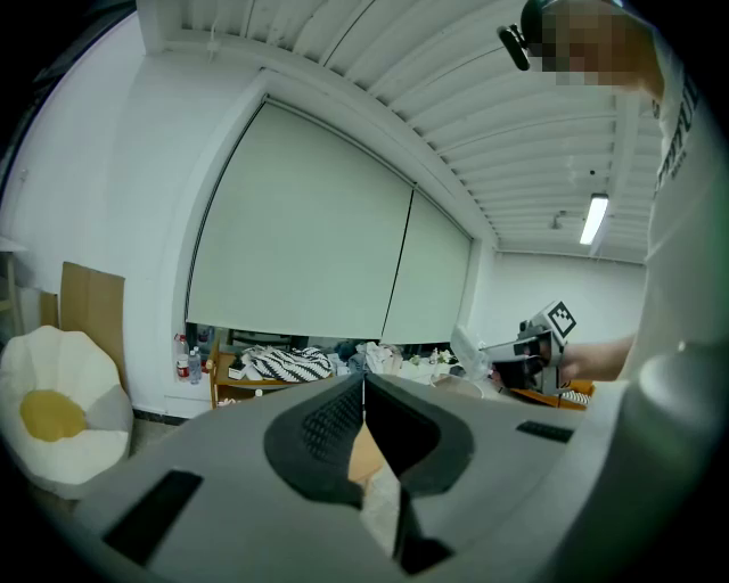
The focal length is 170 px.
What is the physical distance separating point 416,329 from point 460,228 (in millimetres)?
1856

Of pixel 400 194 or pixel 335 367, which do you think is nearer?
pixel 335 367

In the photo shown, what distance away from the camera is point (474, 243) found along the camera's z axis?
2.852 metres

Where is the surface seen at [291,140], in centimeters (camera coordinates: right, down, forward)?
(-60.0, -122.3, 107.0)

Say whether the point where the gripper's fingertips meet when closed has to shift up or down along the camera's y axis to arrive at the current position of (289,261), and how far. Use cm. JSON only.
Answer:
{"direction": "up", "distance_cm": 28.0}

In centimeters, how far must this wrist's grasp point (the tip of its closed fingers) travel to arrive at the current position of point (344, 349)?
194.4

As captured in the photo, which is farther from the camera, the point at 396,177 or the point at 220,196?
the point at 396,177

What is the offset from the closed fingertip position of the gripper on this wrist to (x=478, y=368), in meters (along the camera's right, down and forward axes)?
(0.183, 0.077, 0.134)

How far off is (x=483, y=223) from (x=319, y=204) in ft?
9.192

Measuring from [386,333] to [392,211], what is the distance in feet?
4.430

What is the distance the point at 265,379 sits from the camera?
0.778 meters

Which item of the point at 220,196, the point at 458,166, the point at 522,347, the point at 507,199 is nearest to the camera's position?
the point at 522,347

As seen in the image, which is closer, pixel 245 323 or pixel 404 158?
pixel 245 323

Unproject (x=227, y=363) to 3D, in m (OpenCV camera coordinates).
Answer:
(-0.783, 0.416, 0.784)

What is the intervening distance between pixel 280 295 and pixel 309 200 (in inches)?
30.81

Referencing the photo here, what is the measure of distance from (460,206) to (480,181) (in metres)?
0.442

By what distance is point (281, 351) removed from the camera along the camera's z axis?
107.8 centimetres

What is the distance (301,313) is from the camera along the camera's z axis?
134.8cm

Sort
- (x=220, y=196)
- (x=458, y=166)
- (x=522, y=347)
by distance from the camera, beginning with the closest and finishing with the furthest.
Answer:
(x=522, y=347), (x=220, y=196), (x=458, y=166)

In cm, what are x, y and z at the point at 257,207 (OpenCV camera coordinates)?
(-77.0, -60.0, 105.4)

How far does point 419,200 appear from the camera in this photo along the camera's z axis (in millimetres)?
1955

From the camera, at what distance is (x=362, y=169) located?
146.9cm

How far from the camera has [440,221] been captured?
224.9cm

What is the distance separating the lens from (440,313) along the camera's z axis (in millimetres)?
2512

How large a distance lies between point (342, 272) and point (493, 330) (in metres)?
3.452

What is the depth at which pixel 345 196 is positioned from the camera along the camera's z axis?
142.0 cm

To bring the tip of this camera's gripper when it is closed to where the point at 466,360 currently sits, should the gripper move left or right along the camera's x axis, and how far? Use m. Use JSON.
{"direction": "right", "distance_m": 0.171}
